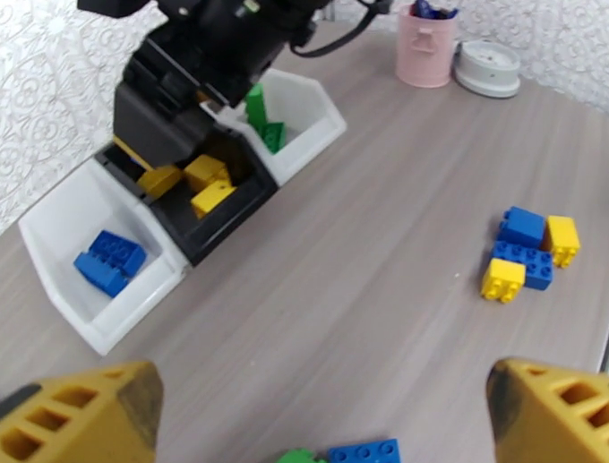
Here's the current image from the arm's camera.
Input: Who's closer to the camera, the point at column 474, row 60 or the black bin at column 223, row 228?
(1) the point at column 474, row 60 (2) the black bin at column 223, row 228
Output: (2) the black bin at column 223, row 228
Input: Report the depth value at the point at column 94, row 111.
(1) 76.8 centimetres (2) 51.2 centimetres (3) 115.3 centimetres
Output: (2) 51.2 centimetres
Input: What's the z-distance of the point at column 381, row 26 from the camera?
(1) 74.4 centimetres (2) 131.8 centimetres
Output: (1) 74.4 centimetres
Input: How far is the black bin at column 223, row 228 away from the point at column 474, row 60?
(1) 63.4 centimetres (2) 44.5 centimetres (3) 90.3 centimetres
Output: (2) 44.5 centimetres
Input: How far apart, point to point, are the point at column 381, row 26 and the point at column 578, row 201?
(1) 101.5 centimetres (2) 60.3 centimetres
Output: (2) 60.3 centimetres
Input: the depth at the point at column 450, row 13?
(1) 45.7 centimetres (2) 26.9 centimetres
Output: (1) 45.7 centimetres
